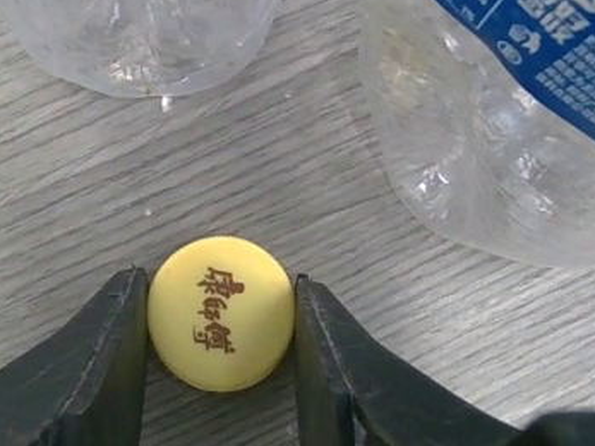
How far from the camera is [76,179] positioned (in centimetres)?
15.4

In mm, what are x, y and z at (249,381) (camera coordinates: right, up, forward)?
(-9, -30, 142)

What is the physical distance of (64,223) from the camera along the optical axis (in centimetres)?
15.2

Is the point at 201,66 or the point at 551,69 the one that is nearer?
the point at 551,69

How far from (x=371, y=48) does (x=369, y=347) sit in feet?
0.22

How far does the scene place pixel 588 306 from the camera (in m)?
0.16

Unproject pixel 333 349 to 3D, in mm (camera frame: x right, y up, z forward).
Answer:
(5, -18, 105)

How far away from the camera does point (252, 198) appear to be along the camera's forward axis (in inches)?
6.17

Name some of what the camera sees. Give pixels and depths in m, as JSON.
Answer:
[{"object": "yellow cap", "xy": [220, 313], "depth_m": 0.139}]

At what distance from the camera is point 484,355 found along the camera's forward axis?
156 millimetres

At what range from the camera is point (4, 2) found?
14.8cm

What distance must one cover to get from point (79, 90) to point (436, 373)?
0.315ft

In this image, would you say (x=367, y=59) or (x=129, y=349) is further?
(x=367, y=59)

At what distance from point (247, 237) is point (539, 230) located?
0.06 m

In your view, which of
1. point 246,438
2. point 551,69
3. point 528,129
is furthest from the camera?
point 246,438

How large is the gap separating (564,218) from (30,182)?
0.11 meters

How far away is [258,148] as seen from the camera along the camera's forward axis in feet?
0.52

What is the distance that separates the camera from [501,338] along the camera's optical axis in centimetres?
15.7
